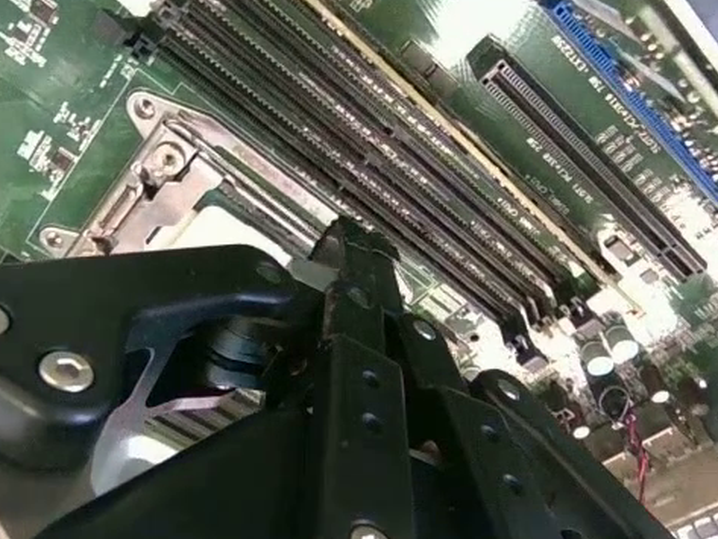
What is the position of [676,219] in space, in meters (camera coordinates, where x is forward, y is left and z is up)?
(0.179, -0.090, 0.014)

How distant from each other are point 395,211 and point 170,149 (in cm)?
6.5

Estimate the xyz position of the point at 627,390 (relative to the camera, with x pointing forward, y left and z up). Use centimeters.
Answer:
(20.9, -9.0, -4.1)

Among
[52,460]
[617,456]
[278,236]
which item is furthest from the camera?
[617,456]

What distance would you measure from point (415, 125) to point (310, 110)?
0.091 feet

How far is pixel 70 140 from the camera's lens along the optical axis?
163 mm

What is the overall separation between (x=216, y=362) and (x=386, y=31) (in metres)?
0.09

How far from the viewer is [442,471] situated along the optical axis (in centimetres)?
8.9

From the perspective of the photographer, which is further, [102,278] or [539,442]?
[539,442]

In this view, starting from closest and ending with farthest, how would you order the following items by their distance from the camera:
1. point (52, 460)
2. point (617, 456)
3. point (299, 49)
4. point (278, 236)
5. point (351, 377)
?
point (52, 460), point (351, 377), point (299, 49), point (278, 236), point (617, 456)

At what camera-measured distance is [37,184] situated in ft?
0.56

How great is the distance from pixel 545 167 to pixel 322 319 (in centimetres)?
8.9

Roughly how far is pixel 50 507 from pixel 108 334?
0.88 inches

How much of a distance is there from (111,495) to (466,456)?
0.157ft

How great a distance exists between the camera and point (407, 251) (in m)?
0.18

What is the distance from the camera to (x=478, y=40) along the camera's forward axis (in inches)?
5.91

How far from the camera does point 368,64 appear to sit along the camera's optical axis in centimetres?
15.1

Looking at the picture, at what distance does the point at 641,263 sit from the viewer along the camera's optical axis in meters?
0.18

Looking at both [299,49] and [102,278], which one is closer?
[102,278]

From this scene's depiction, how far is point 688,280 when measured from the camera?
19.2 cm

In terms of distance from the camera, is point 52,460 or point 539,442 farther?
point 539,442

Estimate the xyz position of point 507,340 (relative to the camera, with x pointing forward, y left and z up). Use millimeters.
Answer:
(189, -45, -22)

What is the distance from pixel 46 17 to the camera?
0.14 metres
